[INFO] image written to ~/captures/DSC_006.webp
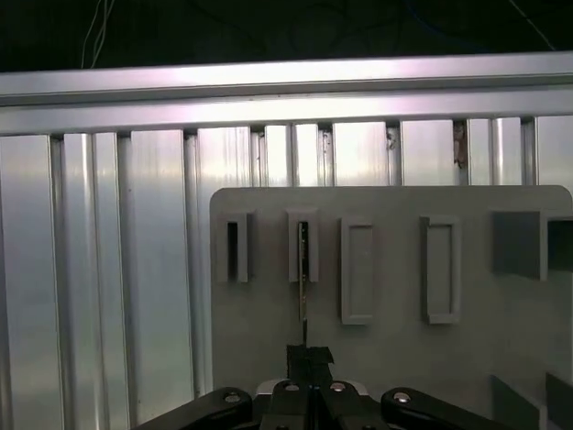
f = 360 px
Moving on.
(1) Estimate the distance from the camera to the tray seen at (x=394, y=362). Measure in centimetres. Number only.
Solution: 20.7
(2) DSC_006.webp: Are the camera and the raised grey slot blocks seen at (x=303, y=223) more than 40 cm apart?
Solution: no
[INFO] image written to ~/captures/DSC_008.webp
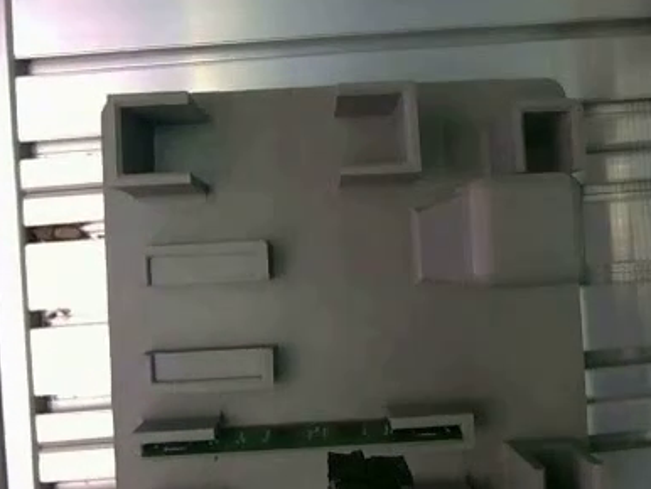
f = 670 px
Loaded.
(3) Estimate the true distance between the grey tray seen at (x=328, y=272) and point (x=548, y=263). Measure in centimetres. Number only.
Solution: 14.7
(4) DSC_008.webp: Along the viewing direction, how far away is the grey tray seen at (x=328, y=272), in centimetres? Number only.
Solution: 30.6
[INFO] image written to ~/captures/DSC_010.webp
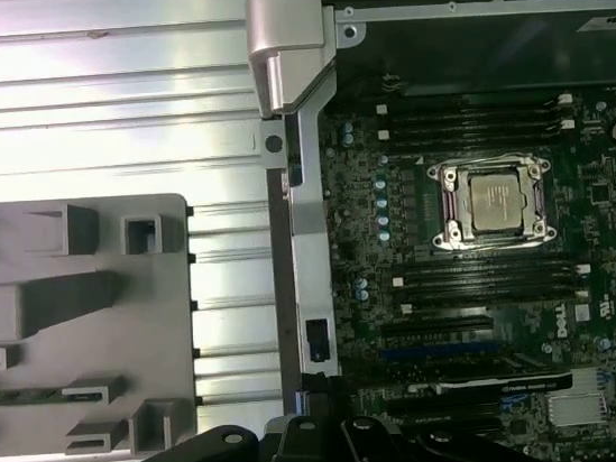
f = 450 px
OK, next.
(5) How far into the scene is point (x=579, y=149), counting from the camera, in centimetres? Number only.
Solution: 36.8
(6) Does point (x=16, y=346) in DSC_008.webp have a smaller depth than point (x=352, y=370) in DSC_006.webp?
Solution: no
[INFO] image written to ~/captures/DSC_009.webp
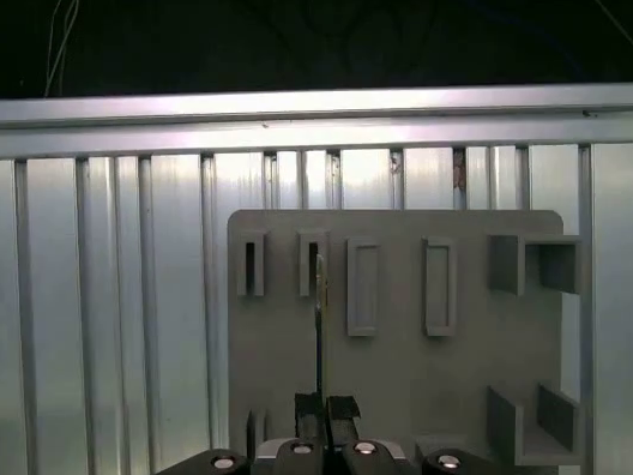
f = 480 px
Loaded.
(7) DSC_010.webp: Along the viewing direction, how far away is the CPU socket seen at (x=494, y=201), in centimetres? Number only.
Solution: 35.6
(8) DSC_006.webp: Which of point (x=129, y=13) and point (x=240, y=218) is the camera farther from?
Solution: point (x=129, y=13)
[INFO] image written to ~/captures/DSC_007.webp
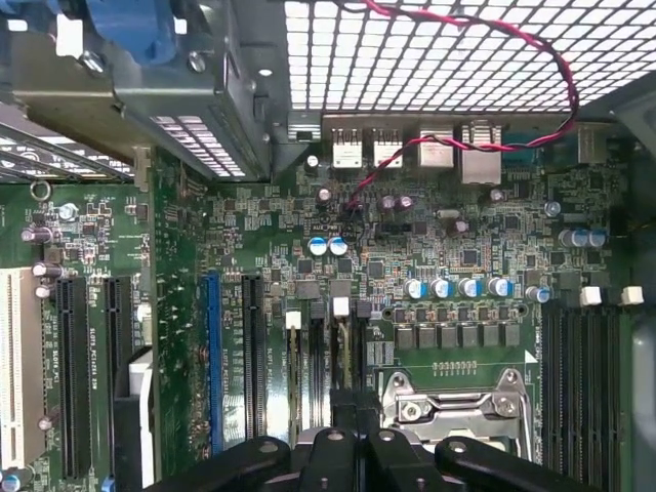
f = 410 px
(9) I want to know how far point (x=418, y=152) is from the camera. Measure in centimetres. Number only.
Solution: 16.7
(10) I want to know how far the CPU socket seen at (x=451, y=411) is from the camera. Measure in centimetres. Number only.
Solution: 19.1
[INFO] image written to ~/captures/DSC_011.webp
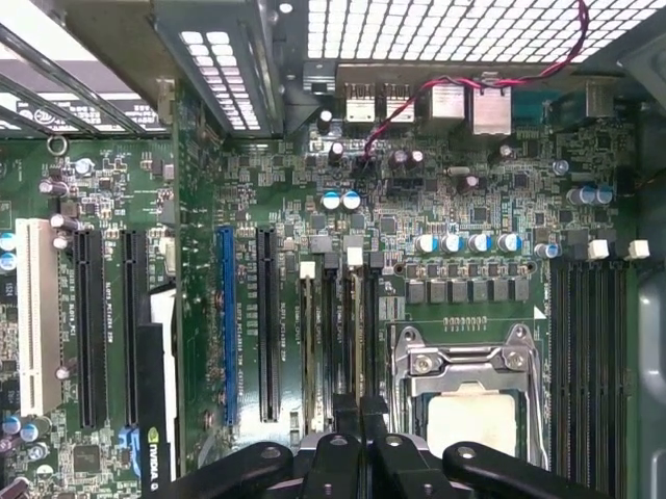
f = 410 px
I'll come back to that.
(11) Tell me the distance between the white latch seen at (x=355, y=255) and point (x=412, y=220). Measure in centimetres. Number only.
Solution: 3.9
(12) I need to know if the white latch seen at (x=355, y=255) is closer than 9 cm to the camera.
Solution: no
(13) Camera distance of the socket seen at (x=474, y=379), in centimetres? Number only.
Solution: 19.7
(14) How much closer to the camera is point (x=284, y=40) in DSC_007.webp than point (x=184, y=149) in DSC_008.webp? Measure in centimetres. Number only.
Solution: 20.7
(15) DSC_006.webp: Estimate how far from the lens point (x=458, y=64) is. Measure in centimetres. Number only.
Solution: 21.4
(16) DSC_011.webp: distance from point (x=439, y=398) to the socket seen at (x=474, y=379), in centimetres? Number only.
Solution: 1.9
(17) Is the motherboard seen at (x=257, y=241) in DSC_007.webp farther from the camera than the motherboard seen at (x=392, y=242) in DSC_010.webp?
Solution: no
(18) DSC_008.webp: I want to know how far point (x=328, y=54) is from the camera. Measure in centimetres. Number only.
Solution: 31.7
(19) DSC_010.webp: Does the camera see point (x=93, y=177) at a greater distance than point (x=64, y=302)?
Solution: yes
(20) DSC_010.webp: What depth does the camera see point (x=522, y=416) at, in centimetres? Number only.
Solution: 36.1
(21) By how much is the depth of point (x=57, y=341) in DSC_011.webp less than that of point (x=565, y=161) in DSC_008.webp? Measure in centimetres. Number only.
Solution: 9.4
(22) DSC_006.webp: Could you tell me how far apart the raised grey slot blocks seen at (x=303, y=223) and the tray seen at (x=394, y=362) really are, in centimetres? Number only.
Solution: 9.9
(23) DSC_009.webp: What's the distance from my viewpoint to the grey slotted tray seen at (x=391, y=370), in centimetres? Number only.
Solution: 29.7
